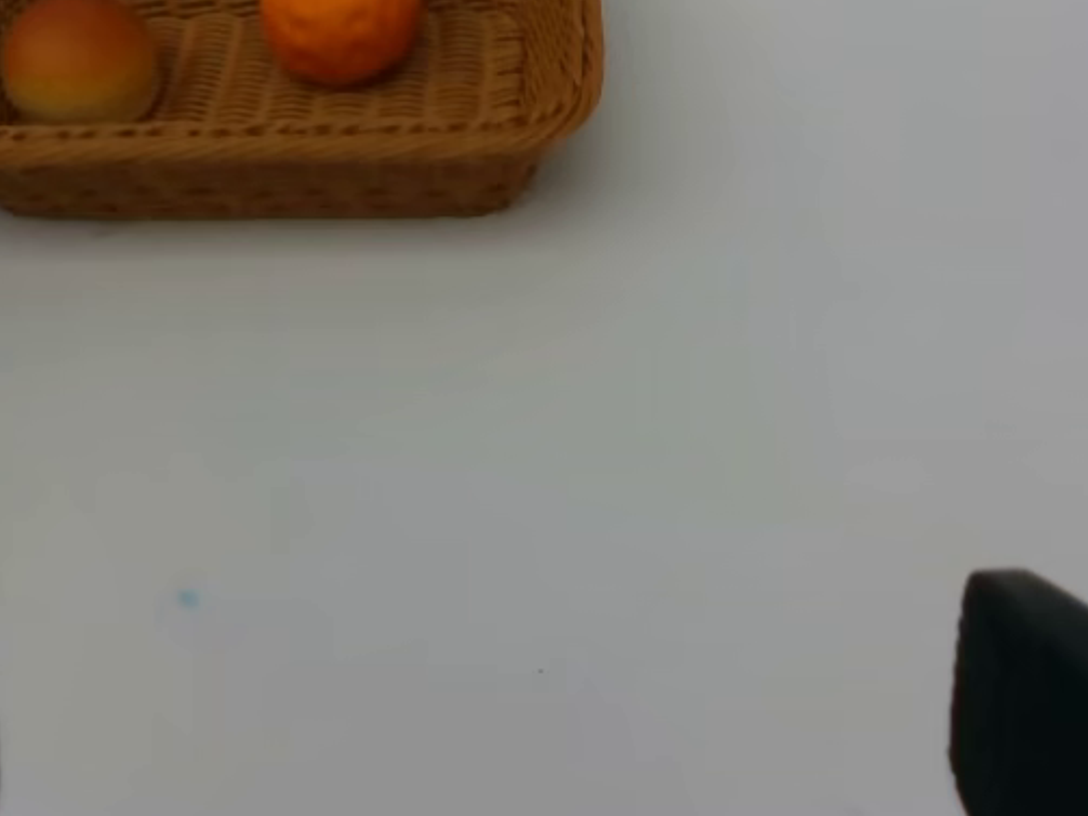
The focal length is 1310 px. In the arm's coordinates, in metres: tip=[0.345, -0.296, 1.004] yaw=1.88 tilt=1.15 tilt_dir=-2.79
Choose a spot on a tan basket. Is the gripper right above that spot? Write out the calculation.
Tan basket: pixel (236, 172)
Where the gripper would land: below the picture
Gap right in the picture ≈ -0.086 m
Gap up in the picture ≈ 0.335 m
Picture right, in the arm's axes = (cos(yaw), sin(yaw)) = (cos(1.88), sin(1.88)) = (-0.304, 0.953)
Picture up, in the arm's axes = (-sin(yaw), cos(yaw)) = (-0.953, -0.304)
Move = gap right × picture right + gap up × picture up = -0.086 × (-0.304, 0.953) + 0.335 × (-0.953, -0.304) = (-0.293, -0.184) m
Target = tip + move = (0.345, -0.296) + (-0.293, -0.184) = (0.052, -0.480) m
Distance to move = √((-0.293)² + (-0.184)²) = 0.346 m
Lined up (within 0.02 m)? 0.346 ≥ 0.02, so no
